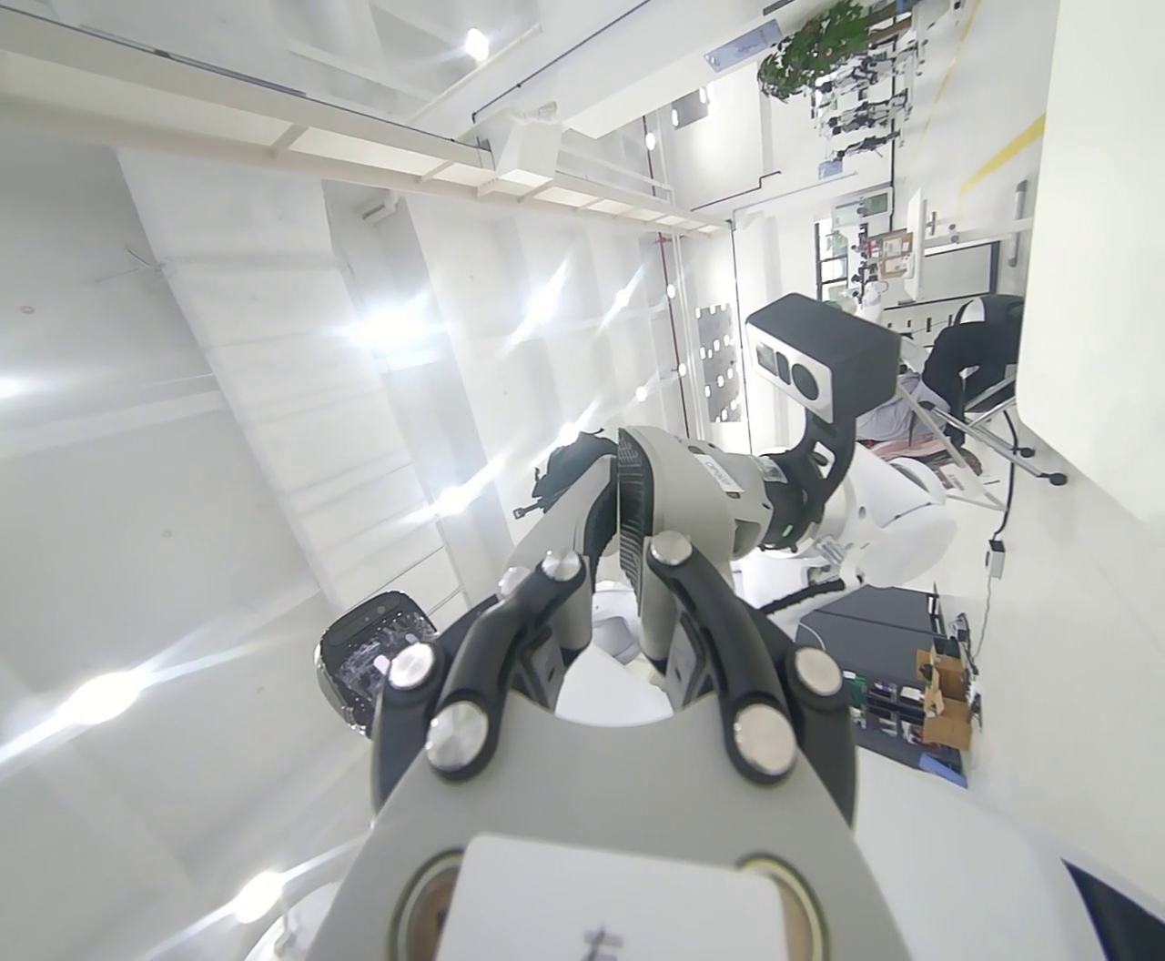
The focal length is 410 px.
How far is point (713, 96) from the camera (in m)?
6.380
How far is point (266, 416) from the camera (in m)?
3.987
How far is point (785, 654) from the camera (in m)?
0.074
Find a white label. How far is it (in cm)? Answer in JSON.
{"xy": [523, 899], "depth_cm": 4.3}
